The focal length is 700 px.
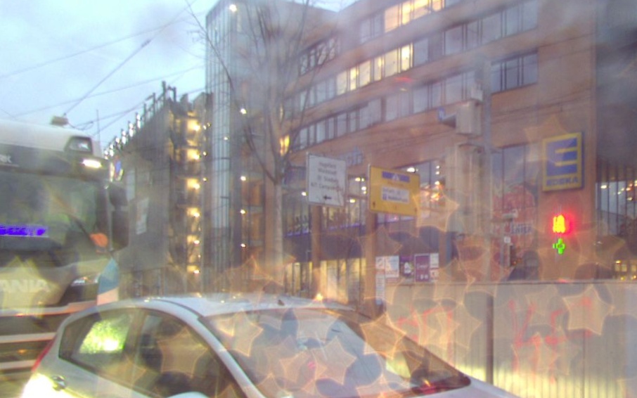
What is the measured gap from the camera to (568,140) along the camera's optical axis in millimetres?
38548

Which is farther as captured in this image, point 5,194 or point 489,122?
point 489,122

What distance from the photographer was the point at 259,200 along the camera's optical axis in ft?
224

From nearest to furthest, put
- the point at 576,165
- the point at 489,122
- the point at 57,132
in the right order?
the point at 57,132
the point at 489,122
the point at 576,165

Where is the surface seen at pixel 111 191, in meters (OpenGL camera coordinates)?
(-2.18, 0.05, -7.75)

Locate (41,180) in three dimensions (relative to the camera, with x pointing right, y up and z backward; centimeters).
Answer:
(-314, 18, -845)

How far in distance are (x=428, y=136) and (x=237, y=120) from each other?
40356 millimetres

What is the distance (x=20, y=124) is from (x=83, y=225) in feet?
4.81

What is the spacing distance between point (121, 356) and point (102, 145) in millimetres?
3504

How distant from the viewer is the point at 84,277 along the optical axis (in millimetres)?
7129

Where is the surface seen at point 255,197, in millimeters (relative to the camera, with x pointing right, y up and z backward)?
(-6055, -15, -70487)

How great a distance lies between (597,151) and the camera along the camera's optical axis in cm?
4107

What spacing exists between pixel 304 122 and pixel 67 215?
9.15 ft

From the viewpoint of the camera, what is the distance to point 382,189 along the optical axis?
1300 inches

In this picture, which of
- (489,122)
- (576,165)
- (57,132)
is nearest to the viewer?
(57,132)

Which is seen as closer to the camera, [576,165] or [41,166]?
[41,166]

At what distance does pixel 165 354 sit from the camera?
420cm

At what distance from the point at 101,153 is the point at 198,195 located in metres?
72.9

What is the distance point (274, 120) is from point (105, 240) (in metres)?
2.33

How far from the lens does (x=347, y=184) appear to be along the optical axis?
3119cm

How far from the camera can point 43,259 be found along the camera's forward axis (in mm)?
6629

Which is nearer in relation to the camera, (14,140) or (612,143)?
(14,140)

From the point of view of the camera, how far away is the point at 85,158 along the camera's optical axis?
7325 mm
